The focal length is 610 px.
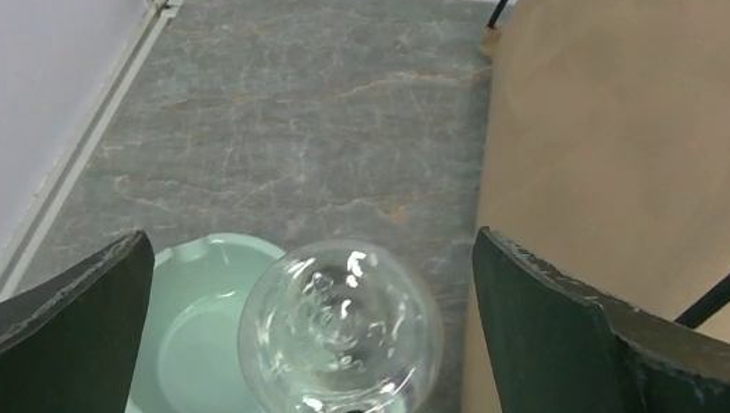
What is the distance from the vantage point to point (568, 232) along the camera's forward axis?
31.6 cm

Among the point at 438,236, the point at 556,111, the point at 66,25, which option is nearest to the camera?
the point at 556,111

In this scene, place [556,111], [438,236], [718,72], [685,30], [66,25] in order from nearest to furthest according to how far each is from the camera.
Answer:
1. [718,72]
2. [685,30]
3. [556,111]
4. [438,236]
5. [66,25]

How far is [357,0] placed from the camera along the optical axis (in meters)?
0.61

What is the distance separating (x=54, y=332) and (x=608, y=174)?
0.895 ft

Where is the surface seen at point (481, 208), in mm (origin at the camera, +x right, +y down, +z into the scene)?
(84, 1, 450)

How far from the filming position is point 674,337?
0.09 m

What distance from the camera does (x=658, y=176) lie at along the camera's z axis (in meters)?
0.27

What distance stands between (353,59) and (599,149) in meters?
0.30

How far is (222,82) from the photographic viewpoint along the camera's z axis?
549mm

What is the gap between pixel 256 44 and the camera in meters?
0.58

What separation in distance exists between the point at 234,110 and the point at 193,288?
0.18 metres

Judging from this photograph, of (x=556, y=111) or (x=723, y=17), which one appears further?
(x=556, y=111)

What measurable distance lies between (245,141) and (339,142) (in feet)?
0.26

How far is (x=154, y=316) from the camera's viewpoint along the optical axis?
419 mm

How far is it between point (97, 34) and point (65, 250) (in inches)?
9.62

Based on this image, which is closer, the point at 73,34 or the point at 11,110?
the point at 11,110

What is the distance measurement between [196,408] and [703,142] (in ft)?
1.04

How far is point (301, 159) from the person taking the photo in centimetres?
50.2

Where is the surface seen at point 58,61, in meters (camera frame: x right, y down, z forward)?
(-0.281, -0.133, 0.528)

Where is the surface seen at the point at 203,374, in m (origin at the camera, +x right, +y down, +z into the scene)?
(-0.108, 0.111, 0.403)

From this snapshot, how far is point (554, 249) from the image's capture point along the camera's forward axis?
0.33m

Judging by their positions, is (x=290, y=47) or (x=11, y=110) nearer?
(x=11, y=110)
